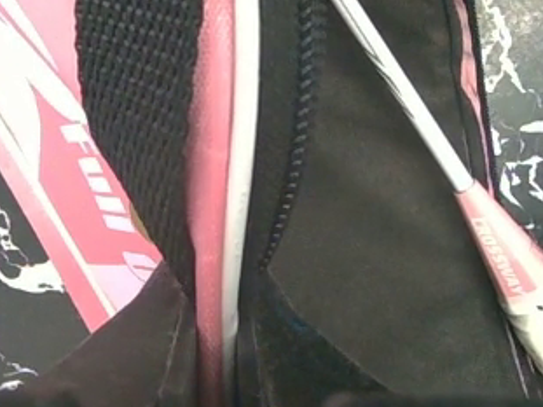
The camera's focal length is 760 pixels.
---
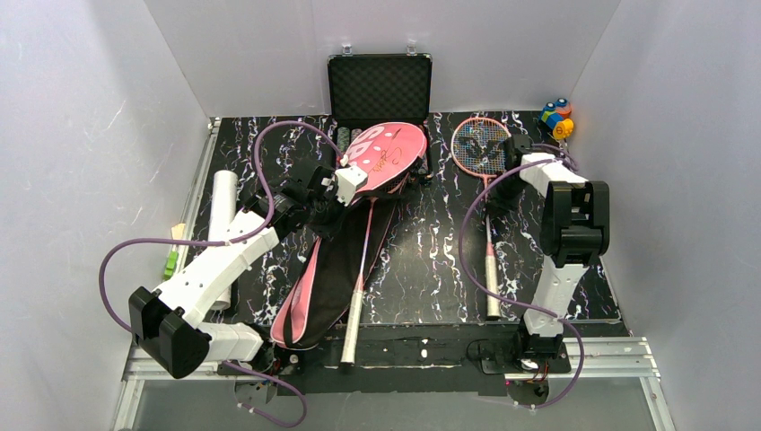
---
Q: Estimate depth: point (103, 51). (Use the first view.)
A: ~10.1 cm
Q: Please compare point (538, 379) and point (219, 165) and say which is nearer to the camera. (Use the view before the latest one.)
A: Point (219, 165)
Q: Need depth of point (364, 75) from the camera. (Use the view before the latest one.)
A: ~28.8 cm
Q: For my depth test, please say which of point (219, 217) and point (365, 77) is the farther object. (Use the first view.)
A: Point (365, 77)
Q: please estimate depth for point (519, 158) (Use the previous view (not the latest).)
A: ~32.4 cm
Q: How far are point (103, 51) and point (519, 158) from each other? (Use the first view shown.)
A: ~25.6 cm
